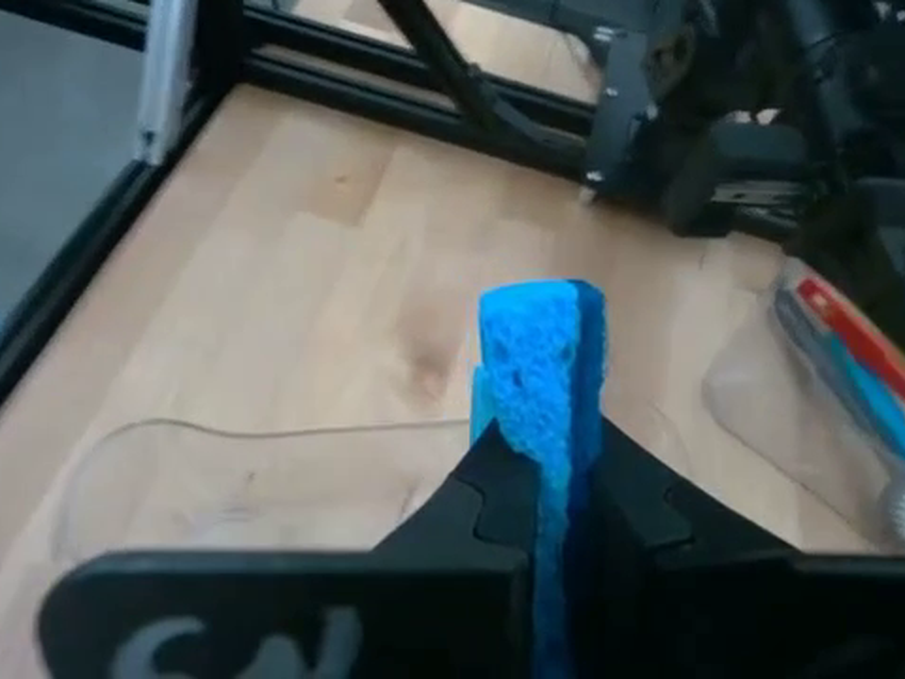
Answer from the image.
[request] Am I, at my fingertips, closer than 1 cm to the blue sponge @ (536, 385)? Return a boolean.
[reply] false
